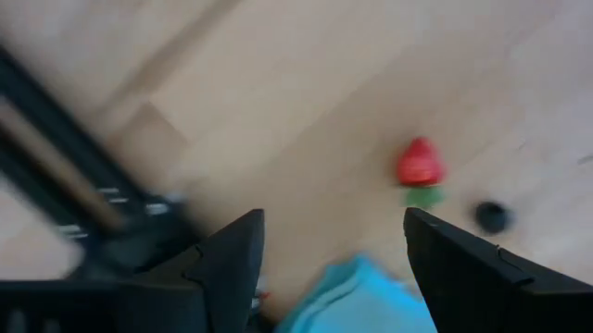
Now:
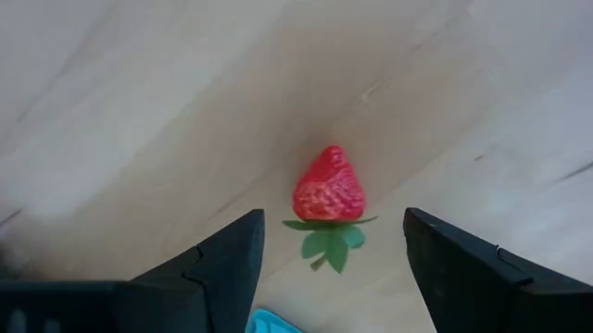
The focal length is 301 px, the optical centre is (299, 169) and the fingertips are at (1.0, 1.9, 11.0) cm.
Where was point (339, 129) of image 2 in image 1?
[423, 128]
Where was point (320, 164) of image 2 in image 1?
[413, 147]
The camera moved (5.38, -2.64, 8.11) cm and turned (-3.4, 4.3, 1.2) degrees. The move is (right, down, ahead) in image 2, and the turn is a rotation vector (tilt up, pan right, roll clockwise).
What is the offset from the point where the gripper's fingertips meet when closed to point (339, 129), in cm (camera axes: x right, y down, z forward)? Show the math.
Match in image 1: (423, 128)
Lens distortion: small
With the camera's turn undone = (423, 128) rotated by (3.4, -4.3, -1.2) degrees = (397, 109)
Shift in x = 397 − 339 = 58 px
Pixels from centre = 397 − 299 = 98 px
Depth = (focal length × move right − pixels from centre × move ahead) ÷ shift = (301 × 5.38 − 98 × 8.11) ÷ 58 = (1619.38 − 794.78) ÷ 58 = 824.6 ÷ 58 = 14.2 cm
Right of the camera = (x − centre x) × depth ÷ focal length = (339 − 299) × 14.2 ÷ 301 = 1.9 cm
Down from the camera = (y − centre y) × depth ÷ focal length = (129 − 169) × 14.2 ÷ 301 = -1.9 cm
From the fingertips = (right, down, depth) − fingertips = (1.9, -1.9, 14.2) − (1.0, 1.9, 11.0) = (0.9, -3.8, 3.2) cm
Is that point where the fingertips would close? no
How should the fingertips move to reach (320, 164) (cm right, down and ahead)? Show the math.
Match in image 1: (413, 147)
Lens distortion: small
With the camera's turn undone = (413, 147) rotated by (3.4, -4.3, -1.2) degrees = (388, 128)
Shift in x = 388 − 320 = 68 px
Pixels from centre = 388 − 299 = 89 px
Depth = (focal length × move right − pixels from centre × move ahead) ÷ shift = (301 × 5.38 − 89 × 8.11) ÷ 68 = (1619.38 − 721.79) ÷ 68 = 897.59 ÷ 68 = 13.2 cm
Right of the camera = (x − centre x) × depth ÷ focal length = (320 − 299) × 13.2 ÷ 301 = 0.9 cm
Down from the camera = (y − centre y) × depth ÷ focal length = (164 − 169) × 13.2 ÷ 301 = -0.2 cm
From the fingertips = (right, down, depth) − fingertips = (0.9, -0.2, 13.2) − (1.0, 1.9, 11.0) = (-0.1, -2.1, 2.2) cm
Is that point where the fingertips would close? no
